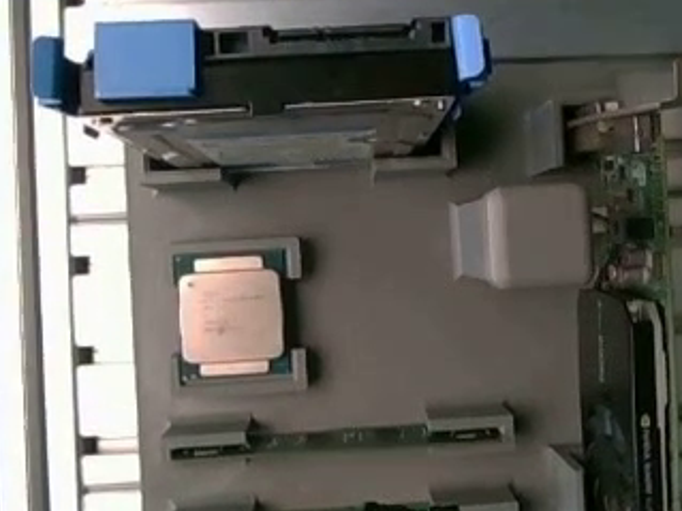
(1) Find the difference in distance from the camera, the surface at 291,199 versus the surface at 653,432. Give it in centimetres.
Solution: Looks like 7.1 cm.
(2) Find the difference in distance from the camera, the grey holder at pixel 377,311 versus the surface at 477,249. Give it in centimetres.
Solution: Looks like 5.9 cm.
(3) Find the difference in distance from the camera, the surface at 317,214 versus the surface at 202,114. Give it in centimetres.
Solution: Looks like 14.1 cm.
(4) What depth does the camera see the surface at 465,413 at (centimetres)?
Solution: Maybe 35.6 cm.
(5) Does the surface at 11,178 sit beyond the 20 cm mark from the camera?
Solution: yes
